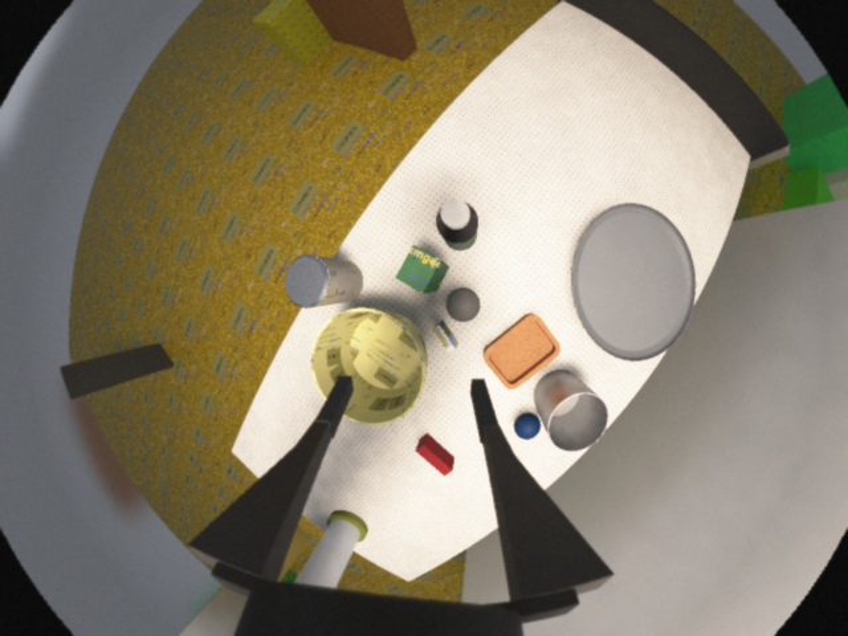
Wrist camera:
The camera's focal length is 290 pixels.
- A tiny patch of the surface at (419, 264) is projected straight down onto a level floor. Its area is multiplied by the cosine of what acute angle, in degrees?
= 0
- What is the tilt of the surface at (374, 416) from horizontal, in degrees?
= 83
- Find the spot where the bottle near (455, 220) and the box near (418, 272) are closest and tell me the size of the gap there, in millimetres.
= 25
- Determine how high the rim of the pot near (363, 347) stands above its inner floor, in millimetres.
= 96
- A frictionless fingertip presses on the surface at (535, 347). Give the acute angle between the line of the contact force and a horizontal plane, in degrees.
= 90
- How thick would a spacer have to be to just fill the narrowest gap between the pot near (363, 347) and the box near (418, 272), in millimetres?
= 43
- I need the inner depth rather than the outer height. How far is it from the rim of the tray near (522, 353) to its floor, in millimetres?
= 17
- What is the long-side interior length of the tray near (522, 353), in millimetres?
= 85
